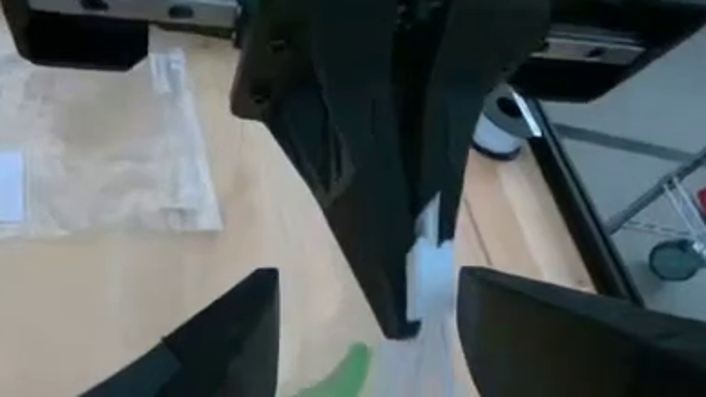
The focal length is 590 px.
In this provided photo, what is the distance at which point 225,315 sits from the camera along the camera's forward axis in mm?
85

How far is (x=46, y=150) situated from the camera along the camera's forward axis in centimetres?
33.8

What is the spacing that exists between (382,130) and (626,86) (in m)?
2.619

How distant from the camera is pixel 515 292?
85mm

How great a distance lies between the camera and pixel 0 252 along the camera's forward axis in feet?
0.959

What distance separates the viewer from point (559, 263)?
477 millimetres

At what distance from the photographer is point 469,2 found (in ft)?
0.453

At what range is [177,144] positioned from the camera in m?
0.383

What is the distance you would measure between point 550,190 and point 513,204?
5.4cm

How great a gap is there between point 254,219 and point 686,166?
1.237m

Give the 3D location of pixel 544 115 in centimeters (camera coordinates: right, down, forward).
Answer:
(17.5, -7.7, 55.6)

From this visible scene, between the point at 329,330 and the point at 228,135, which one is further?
the point at 228,135

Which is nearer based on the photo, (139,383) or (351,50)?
(139,383)

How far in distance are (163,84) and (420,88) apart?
1.013 ft

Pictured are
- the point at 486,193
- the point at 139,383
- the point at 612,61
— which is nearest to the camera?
the point at 139,383

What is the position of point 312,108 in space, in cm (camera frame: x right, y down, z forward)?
(-1.1, -2.4, 15.6)

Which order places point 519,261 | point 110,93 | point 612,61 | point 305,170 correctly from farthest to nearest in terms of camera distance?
point 519,261, point 110,93, point 612,61, point 305,170

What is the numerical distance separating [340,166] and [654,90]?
274.6 centimetres

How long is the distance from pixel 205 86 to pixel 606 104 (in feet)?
7.138

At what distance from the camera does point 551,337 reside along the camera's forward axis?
7.5 cm

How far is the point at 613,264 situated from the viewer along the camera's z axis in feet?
1.569

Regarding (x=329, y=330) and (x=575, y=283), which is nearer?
(x=329, y=330)

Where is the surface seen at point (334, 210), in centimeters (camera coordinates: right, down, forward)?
(-0.5, 0.3, 14.6)
